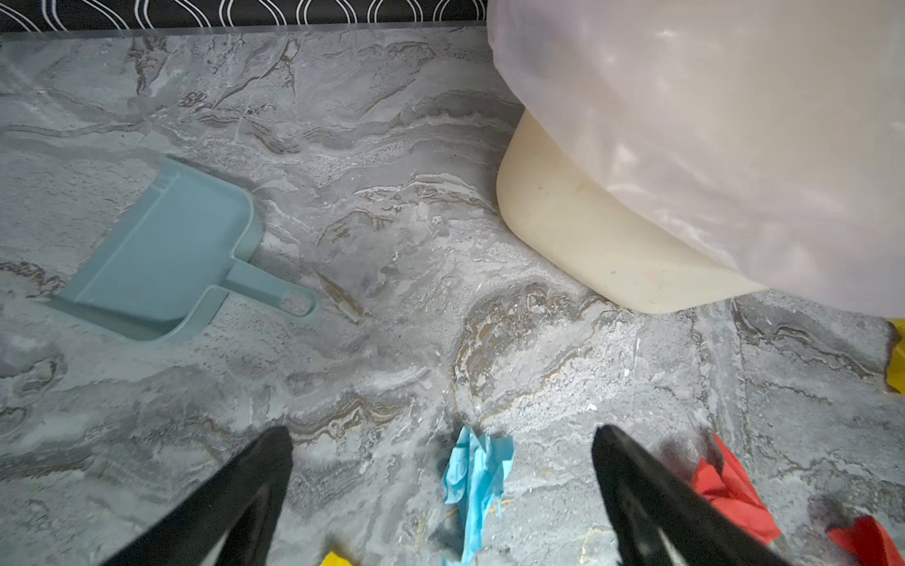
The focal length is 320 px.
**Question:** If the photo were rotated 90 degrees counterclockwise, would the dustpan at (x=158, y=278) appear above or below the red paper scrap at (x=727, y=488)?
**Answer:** below

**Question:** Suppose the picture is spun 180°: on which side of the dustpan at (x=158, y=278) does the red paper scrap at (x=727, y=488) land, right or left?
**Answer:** left

